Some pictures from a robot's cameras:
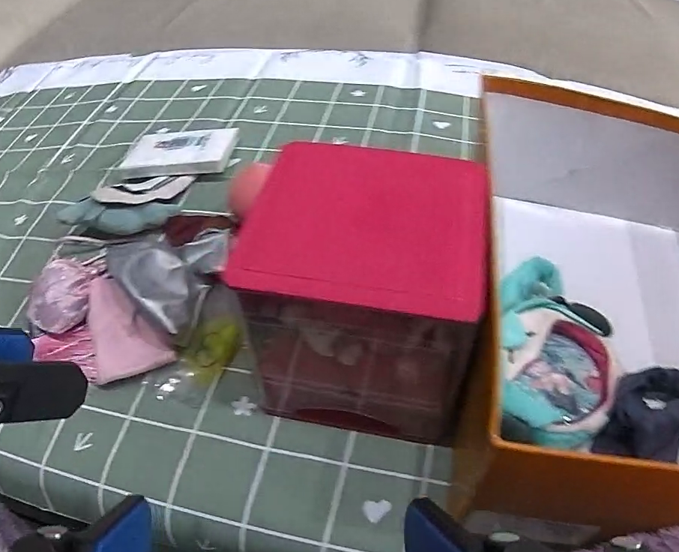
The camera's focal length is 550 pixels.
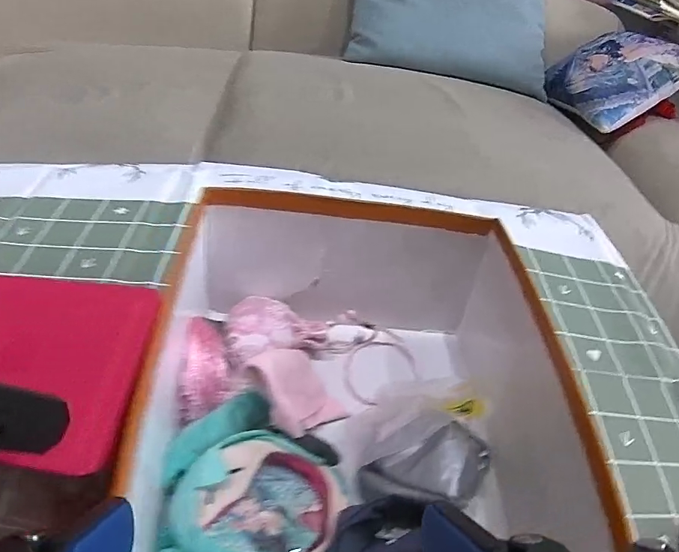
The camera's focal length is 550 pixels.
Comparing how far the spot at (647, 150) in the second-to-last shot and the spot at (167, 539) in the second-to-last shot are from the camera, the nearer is the spot at (167, 539) in the second-to-last shot.
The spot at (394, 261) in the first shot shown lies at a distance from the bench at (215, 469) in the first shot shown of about 6 in.
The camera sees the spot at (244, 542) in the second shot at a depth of 10 in.
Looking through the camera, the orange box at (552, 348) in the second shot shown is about 11 in away.
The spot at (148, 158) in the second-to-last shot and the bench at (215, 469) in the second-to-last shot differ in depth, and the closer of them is the bench at (215, 469) in the second-to-last shot.
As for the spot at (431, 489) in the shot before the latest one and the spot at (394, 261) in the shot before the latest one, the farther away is the spot at (431, 489) in the shot before the latest one.
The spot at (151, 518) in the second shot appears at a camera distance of 9 in.
